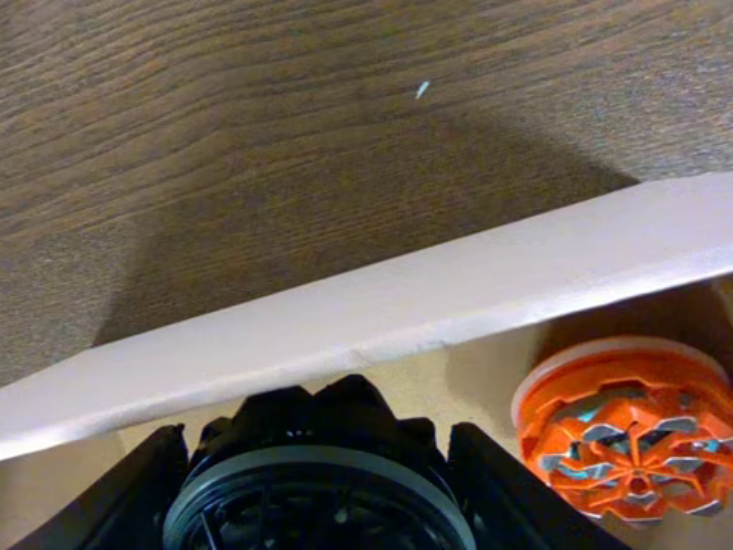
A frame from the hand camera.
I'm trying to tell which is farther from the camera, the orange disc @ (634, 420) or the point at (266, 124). point at (266, 124)
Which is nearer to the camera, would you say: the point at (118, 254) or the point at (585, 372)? point at (585, 372)
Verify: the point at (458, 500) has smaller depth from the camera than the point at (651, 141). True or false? true
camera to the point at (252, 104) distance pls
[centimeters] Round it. 15
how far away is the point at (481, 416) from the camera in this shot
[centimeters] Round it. 16
